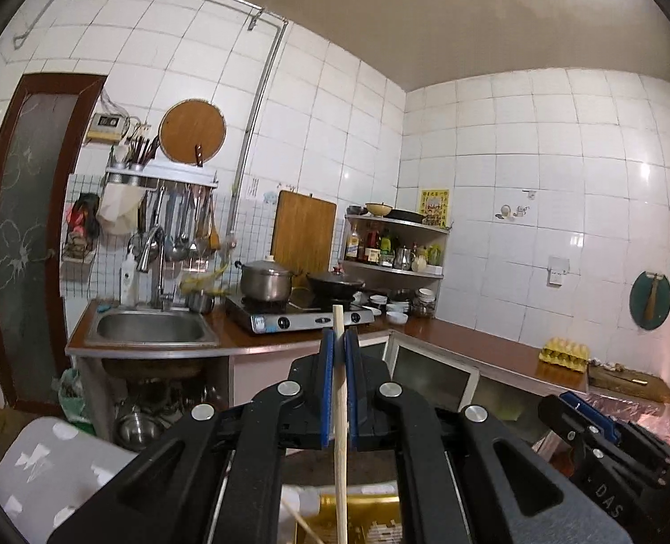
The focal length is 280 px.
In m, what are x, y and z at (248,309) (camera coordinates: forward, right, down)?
(1.135, -0.372, 0.160)

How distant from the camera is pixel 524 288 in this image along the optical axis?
143.8 centimetres

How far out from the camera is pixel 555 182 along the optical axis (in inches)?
49.57

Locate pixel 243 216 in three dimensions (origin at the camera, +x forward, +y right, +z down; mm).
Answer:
(1465, -512, -308)

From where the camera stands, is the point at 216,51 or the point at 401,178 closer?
the point at 216,51

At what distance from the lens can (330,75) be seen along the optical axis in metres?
1.65

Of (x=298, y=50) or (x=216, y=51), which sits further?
(x=298, y=50)

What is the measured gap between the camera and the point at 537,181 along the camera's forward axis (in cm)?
135.7

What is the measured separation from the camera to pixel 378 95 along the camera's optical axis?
1.98 meters

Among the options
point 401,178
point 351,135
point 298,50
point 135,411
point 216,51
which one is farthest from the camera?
point 401,178

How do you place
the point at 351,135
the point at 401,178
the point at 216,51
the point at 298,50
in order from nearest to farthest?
1. the point at 216,51
2. the point at 298,50
3. the point at 351,135
4. the point at 401,178

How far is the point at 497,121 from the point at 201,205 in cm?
204.4

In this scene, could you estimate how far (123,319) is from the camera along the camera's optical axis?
89.2 centimetres

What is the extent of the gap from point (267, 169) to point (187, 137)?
52.3 cm

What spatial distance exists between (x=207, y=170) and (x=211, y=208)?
20.7 centimetres

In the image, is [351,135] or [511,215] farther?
[351,135]

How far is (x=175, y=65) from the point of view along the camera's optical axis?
99.6cm

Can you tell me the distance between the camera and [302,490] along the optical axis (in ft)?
1.19

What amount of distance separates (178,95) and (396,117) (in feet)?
5.97

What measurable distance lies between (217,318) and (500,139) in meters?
2.12

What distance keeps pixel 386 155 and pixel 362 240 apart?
2.641 ft

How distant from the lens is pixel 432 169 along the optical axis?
6.570 ft

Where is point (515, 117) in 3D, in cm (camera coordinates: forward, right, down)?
(142.5, 128.8, -109.9)
